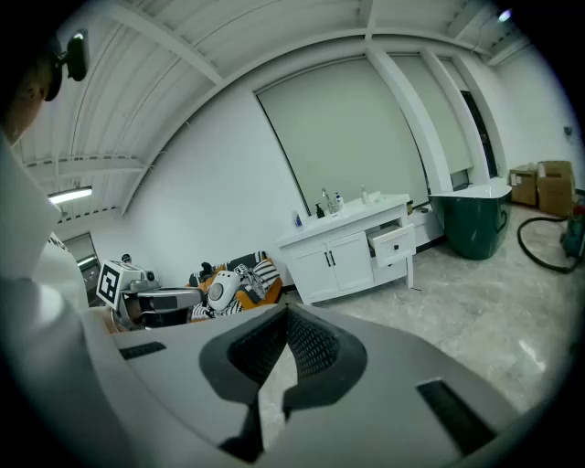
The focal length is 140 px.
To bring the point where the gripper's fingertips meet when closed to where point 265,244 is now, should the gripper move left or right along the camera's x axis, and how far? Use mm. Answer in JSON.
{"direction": "left", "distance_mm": 285}

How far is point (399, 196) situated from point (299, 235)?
78.8cm

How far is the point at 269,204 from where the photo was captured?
1.455 metres

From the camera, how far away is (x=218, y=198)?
1558 millimetres

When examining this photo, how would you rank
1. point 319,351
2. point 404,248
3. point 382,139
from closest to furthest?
1. point 319,351
2. point 404,248
3. point 382,139

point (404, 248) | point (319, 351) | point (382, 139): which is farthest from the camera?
point (382, 139)

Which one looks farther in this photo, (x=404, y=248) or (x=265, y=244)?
(x=265, y=244)

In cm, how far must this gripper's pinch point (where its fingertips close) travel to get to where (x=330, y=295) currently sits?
115.0

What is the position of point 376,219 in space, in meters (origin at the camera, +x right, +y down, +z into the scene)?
(0.598, -0.111, 0.873)

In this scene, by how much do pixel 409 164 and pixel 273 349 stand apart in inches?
80.76

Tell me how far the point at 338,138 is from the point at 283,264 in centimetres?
158.9

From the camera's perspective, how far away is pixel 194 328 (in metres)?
0.063

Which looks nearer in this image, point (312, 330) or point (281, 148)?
point (312, 330)

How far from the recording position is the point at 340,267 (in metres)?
1.016

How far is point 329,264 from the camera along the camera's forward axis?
1024mm

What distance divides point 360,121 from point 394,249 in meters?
1.459

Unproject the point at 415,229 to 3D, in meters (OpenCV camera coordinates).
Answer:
(1.377, -0.064, 1.218)

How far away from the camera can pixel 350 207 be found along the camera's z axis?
1.257 metres

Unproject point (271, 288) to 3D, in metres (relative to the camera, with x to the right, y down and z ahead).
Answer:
(-0.218, 0.589, 1.478)

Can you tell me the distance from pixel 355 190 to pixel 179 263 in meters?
2.932

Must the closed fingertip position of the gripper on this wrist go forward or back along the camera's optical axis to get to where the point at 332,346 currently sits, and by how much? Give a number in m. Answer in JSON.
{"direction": "back", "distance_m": 0.045}

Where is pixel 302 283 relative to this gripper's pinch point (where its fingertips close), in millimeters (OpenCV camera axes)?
(103, 350, 1010)

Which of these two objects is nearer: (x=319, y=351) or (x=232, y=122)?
(x=319, y=351)

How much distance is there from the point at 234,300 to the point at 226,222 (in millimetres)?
934

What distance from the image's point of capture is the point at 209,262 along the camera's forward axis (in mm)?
1857

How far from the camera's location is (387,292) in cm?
103.6

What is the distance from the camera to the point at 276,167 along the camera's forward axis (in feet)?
4.392
